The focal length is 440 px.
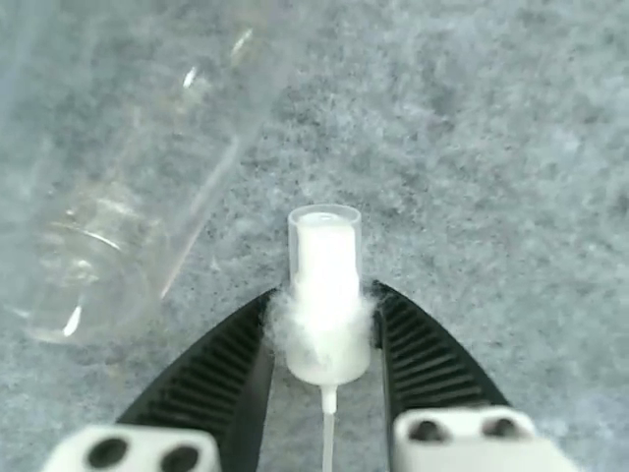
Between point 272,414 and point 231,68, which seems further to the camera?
point 272,414

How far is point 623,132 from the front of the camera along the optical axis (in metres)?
0.11

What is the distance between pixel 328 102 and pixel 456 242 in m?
0.05

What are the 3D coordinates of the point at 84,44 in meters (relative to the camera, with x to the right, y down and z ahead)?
(-0.053, -0.044, 0.103)

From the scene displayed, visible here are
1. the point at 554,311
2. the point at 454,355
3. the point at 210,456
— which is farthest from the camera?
the point at 554,311

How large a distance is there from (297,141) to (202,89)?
0.03 m

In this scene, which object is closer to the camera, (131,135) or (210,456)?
(210,456)

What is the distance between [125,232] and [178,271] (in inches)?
0.68

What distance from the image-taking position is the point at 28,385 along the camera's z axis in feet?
0.44

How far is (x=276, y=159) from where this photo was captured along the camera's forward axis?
113 mm

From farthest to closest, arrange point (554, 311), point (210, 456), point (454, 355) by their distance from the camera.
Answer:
1. point (554, 311)
2. point (454, 355)
3. point (210, 456)

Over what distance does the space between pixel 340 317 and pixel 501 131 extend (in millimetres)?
61

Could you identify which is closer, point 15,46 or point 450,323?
point 15,46

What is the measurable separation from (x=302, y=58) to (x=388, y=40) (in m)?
0.02

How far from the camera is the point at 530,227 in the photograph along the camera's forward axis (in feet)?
0.39

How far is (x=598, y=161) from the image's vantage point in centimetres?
11.3

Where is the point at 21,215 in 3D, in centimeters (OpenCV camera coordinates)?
(-7.7, -0.5, 11.7)

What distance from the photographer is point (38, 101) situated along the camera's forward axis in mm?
107

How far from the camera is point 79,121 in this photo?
0.11 m

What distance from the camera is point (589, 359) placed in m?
0.13

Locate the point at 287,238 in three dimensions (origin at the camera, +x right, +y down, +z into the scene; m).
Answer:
(-0.007, 0.001, 0.120)

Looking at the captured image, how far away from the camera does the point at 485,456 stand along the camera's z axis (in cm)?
7.0

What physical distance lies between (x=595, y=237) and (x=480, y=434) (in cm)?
7.3
